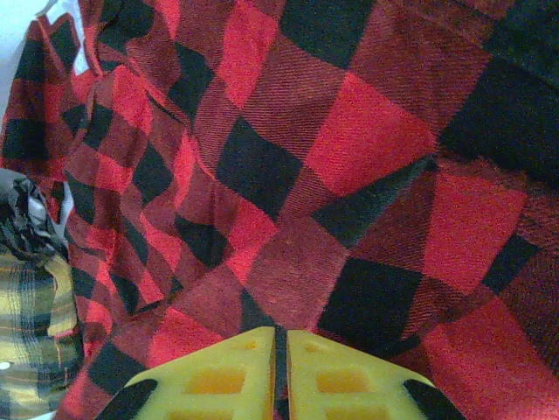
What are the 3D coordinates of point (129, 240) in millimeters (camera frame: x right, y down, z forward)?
(-140, 26, 321)

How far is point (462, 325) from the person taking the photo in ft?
0.351

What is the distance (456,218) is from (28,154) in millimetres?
387

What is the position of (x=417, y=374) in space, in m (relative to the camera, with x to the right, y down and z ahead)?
(0.027, 0.031, 0.066)

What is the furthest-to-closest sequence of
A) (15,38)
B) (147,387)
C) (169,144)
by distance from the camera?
(15,38) → (169,144) → (147,387)

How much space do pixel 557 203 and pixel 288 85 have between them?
0.306 feet

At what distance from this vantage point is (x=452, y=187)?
0.340ft

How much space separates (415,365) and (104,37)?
0.259 metres

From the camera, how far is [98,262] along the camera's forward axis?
0.378 meters

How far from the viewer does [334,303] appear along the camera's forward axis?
5.09 inches

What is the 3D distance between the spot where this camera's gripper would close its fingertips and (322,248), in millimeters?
37

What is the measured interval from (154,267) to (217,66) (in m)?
0.189

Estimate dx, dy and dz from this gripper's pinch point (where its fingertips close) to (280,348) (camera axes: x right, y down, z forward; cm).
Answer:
(0.0, 1.2, 2.7)

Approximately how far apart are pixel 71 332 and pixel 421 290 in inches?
20.53

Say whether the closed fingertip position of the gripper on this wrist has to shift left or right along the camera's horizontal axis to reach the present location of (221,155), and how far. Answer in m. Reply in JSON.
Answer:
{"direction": "left", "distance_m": 0.029}

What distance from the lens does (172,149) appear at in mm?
232

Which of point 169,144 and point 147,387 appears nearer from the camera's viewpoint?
point 147,387

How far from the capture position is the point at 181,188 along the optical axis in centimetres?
22.0

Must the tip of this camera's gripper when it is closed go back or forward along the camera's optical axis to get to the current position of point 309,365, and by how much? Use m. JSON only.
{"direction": "back", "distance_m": 0.024}

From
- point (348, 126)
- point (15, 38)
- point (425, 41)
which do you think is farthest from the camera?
point (15, 38)

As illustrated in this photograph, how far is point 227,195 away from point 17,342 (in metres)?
0.461

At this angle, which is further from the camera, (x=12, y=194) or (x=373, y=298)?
(x=12, y=194)

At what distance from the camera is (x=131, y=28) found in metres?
0.217

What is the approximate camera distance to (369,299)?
0.129 meters

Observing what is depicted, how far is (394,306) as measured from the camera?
126 mm

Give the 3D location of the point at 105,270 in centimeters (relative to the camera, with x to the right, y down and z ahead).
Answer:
(-19.5, 6.5, 38.2)

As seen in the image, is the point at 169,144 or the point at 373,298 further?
the point at 169,144
